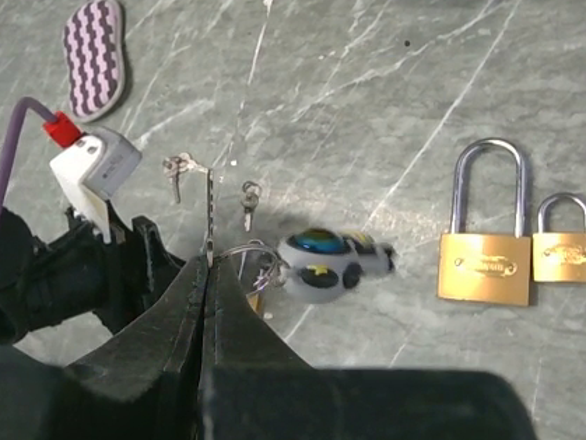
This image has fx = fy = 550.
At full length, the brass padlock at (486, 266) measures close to 116 millimetres.
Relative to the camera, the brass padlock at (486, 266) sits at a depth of 362 millimetres.
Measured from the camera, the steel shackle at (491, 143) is 387 millimetres away.
